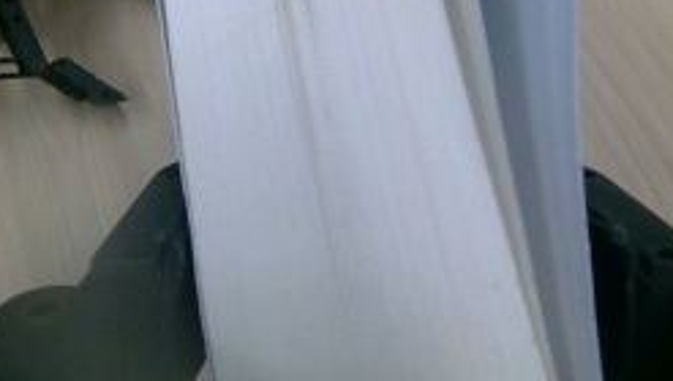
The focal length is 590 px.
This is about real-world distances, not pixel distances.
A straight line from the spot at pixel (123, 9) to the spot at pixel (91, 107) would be 0.067 meters long.
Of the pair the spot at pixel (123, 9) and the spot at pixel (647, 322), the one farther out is the spot at pixel (123, 9).
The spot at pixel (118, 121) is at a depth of 0.330 meters.
